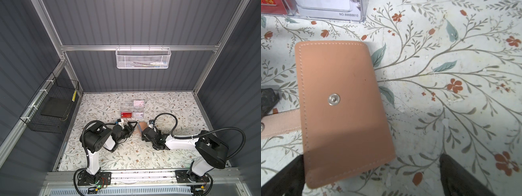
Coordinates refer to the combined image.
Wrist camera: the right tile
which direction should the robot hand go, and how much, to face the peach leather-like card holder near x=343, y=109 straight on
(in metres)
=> Adjust 0.023 meters to the left and 0.024 meters up.
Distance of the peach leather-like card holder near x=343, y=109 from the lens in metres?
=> I'd say 0.106 meters.
